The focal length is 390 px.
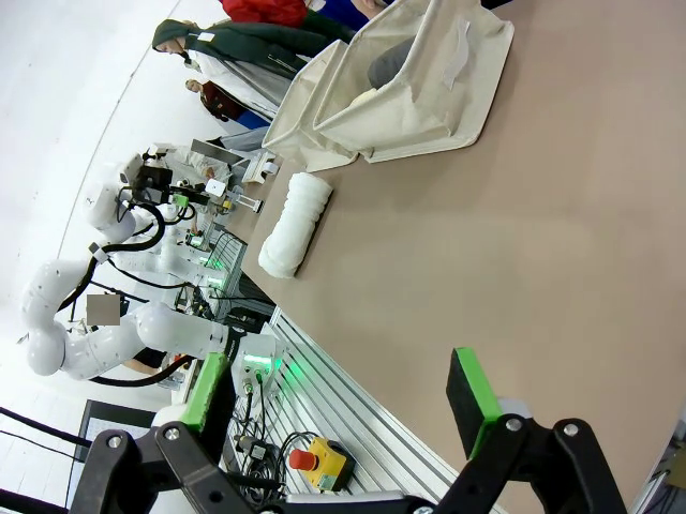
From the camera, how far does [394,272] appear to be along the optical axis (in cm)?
49.0

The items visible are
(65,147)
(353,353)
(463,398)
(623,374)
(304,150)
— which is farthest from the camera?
(65,147)

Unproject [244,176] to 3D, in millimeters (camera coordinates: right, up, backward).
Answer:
(-623, 561, -2341)

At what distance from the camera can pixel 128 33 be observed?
142.96 inches

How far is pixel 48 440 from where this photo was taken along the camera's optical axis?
2.716 metres

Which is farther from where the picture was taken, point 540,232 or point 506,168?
point 506,168

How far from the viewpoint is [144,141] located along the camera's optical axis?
3985 mm

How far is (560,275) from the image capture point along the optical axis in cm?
28.6

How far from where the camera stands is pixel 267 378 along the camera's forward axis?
3.368 ft

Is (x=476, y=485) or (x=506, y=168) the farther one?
(x=506, y=168)

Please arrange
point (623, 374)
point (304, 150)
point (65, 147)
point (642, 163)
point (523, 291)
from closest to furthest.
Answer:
point (623, 374) < point (642, 163) < point (523, 291) < point (304, 150) < point (65, 147)

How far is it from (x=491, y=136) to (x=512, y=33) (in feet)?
0.582

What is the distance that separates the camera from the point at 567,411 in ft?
0.775

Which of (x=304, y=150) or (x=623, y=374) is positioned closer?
(x=623, y=374)

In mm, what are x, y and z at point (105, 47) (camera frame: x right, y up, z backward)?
(-2890, 2641, -3535)

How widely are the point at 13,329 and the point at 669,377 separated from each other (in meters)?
5.421

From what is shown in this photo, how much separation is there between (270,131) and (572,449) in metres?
0.924

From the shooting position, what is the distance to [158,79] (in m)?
3.940

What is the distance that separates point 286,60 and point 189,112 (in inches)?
120.94

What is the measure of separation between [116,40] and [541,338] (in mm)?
5233

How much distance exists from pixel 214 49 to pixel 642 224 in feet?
6.349

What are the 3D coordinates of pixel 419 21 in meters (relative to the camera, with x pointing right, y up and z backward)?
(0.118, 0.384, -0.520)

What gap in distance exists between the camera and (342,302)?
0.577 m
